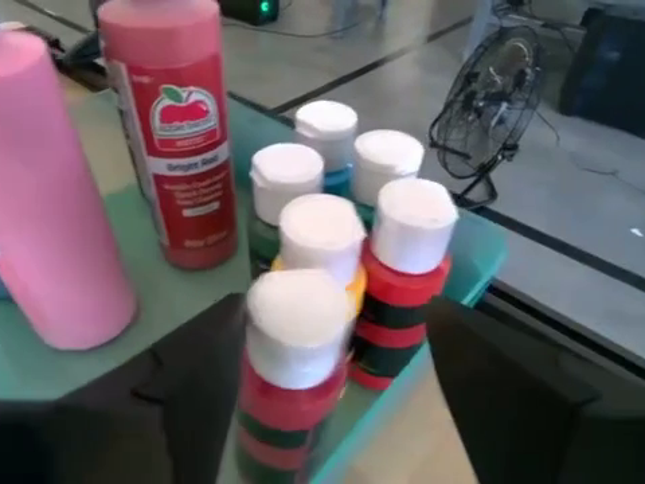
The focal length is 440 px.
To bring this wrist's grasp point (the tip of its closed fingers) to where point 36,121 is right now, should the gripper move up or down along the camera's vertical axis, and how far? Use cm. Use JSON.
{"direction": "up", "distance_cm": 5.7}

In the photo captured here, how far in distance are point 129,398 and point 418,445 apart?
0.528ft

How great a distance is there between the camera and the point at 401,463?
18.2cm

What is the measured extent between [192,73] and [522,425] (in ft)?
0.554

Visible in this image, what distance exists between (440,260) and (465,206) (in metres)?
1.606

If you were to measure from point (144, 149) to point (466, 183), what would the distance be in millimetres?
1651

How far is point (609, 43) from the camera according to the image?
2113 millimetres

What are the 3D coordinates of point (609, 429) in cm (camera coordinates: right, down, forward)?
(3.5, 2.3, 5.4)

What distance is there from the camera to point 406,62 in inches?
107.60

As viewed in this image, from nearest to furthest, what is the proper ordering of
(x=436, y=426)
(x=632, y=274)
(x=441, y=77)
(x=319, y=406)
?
(x=319, y=406) < (x=436, y=426) < (x=632, y=274) < (x=441, y=77)

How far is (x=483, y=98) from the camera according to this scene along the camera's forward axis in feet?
5.218

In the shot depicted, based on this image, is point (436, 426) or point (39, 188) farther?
point (436, 426)

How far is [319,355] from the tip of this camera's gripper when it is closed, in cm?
1.2

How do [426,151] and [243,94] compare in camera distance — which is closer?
[426,151]

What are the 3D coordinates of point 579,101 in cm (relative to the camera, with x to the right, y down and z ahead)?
(131.5, -72.0, 228.5)

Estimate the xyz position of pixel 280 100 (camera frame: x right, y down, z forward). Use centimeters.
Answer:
(-22.5, -74.6, 228.0)

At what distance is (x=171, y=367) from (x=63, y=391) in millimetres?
165

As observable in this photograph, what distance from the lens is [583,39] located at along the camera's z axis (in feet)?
7.111

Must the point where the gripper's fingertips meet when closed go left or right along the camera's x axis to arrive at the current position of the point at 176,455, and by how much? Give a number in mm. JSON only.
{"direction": "left", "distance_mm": 25}

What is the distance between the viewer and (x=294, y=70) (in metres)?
2.570

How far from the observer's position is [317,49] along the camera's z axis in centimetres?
284.0

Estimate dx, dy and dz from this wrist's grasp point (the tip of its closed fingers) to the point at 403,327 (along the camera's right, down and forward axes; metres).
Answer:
(0.025, 0.014, 0.054)

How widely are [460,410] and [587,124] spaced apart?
101.83 inches

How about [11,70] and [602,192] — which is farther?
[602,192]

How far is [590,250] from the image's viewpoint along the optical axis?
5.061ft

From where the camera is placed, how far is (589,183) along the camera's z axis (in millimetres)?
1851

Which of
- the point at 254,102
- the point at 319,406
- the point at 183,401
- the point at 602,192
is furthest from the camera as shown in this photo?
the point at 254,102
